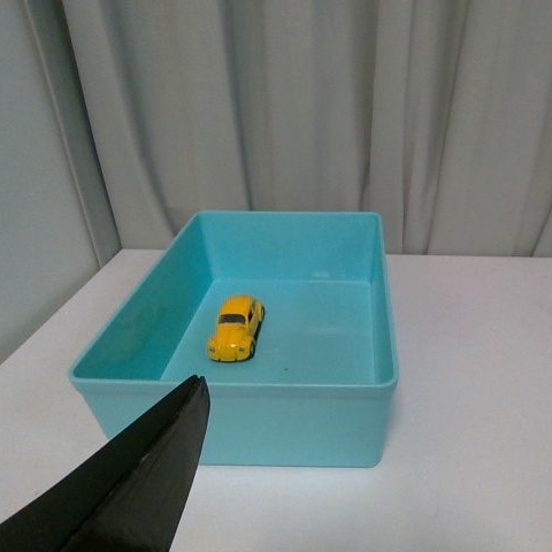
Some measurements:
Q1. Measure the width of the toy from the image.
A1. approx. 43mm

Q2. please estimate depth for the toy
A2. approx. 473mm

